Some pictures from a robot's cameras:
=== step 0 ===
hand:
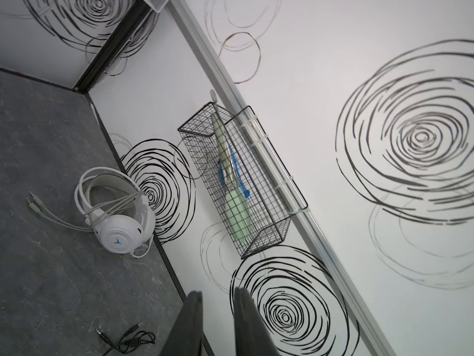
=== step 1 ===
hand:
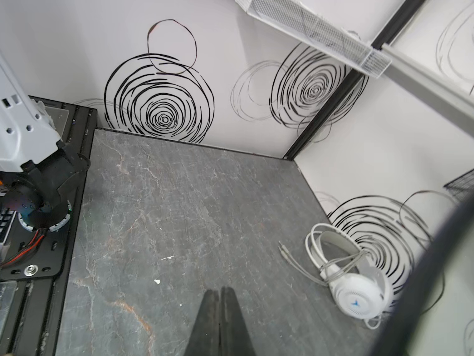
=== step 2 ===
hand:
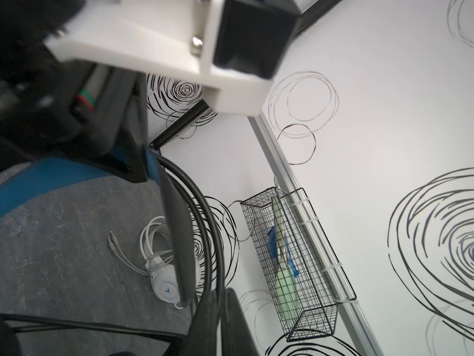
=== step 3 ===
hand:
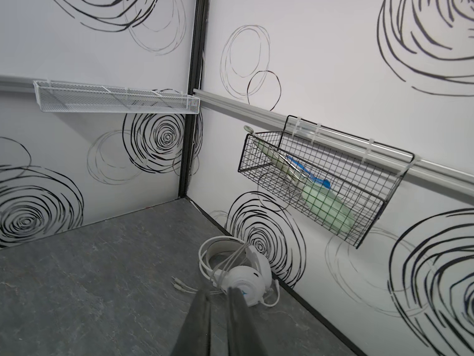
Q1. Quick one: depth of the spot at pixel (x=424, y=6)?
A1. 38.8 cm

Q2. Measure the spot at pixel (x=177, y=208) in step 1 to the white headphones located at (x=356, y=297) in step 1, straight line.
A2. 43.7 cm

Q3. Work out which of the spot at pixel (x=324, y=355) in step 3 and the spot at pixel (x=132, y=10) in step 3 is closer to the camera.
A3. the spot at pixel (x=324, y=355) in step 3

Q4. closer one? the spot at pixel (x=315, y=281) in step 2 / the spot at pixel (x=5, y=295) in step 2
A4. the spot at pixel (x=5, y=295) in step 2

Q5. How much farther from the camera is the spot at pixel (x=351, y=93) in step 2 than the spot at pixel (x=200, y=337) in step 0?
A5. 52.3 cm

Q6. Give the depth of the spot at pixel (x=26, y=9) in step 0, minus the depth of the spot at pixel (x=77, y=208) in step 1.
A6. 8.0 cm

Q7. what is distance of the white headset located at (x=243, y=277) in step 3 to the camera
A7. 50.6 cm

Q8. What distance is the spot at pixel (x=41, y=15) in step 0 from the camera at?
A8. 47.6 cm

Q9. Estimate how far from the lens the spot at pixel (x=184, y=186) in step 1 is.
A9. 52.7 cm

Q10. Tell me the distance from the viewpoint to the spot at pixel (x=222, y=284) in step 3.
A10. 52.5 cm

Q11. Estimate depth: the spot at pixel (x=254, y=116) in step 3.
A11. 61.3 cm

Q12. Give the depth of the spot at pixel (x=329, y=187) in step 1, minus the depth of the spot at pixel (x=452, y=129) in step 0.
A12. 36.8 cm

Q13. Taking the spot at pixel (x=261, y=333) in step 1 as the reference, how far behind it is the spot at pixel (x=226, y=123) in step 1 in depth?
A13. 31.8 cm

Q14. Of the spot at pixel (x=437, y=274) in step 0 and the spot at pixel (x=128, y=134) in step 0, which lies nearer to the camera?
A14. the spot at pixel (x=437, y=274) in step 0

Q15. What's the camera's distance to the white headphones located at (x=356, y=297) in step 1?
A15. 48.3 cm

